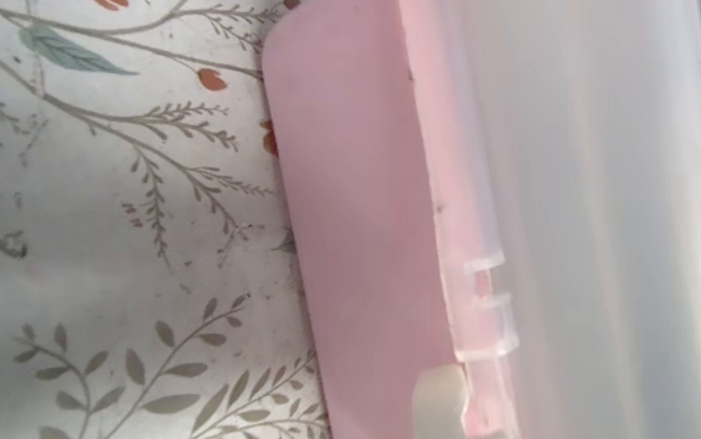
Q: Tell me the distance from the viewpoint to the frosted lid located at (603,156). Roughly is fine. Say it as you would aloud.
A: one hundred three millimetres
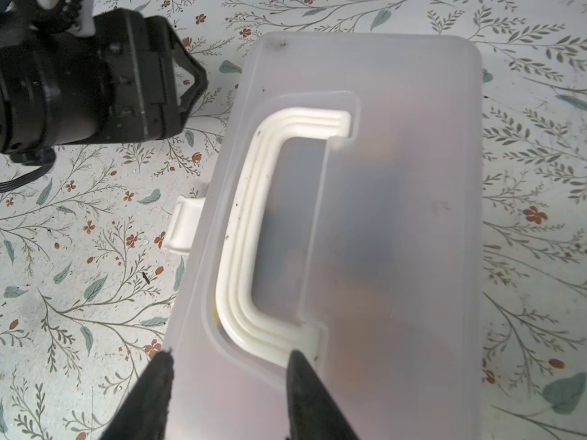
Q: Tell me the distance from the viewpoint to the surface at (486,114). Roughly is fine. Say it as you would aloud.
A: three hundred twenty-five millimetres
